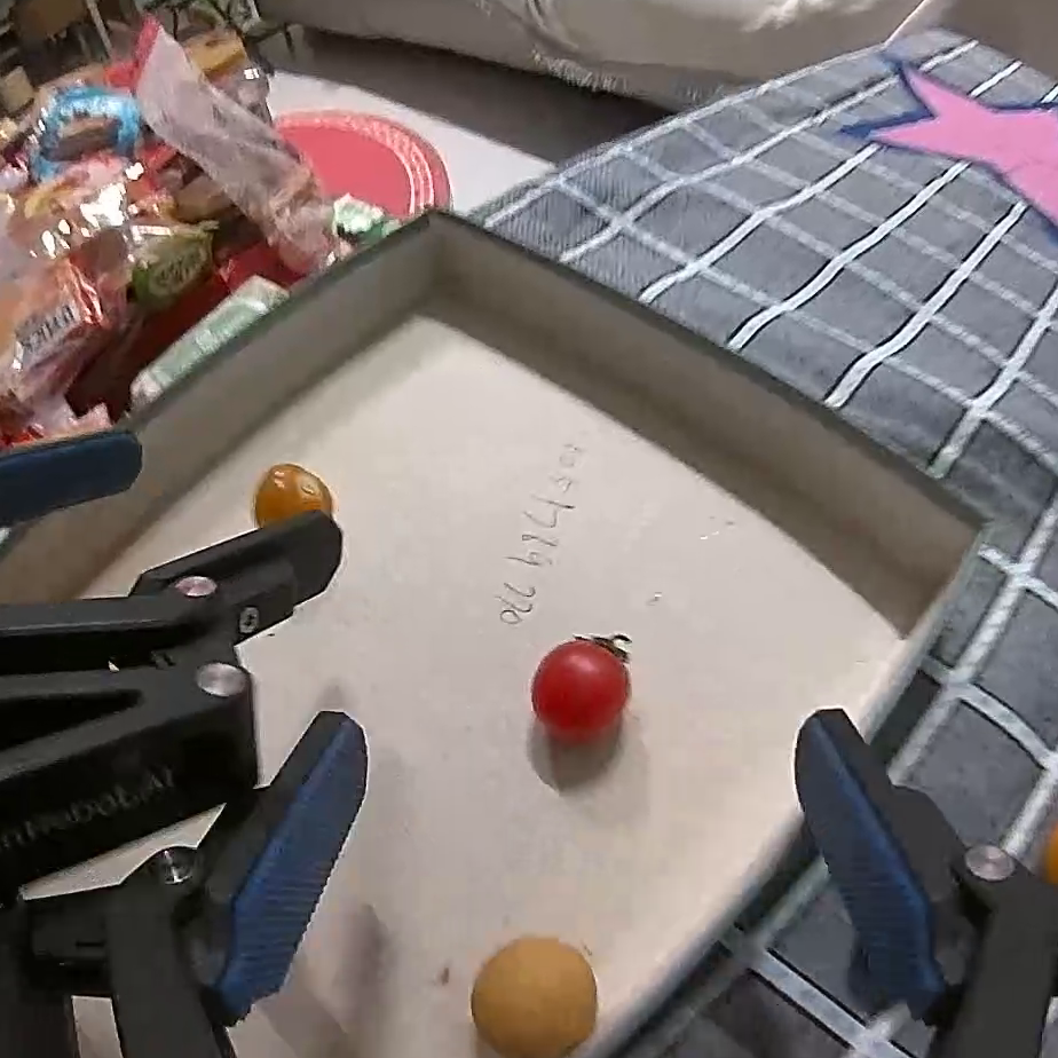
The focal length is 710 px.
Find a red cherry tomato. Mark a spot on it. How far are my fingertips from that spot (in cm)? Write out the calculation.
Where the fingertips would meet: at (583, 735), depth ≈ 12.9 cm
Red cherry tomato: at (579, 686), depth ≈ 15.0 cm
Forward = object depth − fingertip depth = 15.0 − 12.9 = 2.1 cm
Right of the fingertips ≈ -0.1 cm
Down from the fingertips ≈ -0.5 cm
Straight-line distance = √(forward² + right² + down²) = √(2.1² + (-0.1)² + (-0.5)²) = 2.2 cm
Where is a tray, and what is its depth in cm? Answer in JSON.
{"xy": [541, 464], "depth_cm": 20.4}
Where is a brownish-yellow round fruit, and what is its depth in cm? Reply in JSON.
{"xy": [535, 991], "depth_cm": 11.5}
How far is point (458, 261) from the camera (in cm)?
23.4
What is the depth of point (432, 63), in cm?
155.6
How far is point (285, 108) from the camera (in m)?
1.70
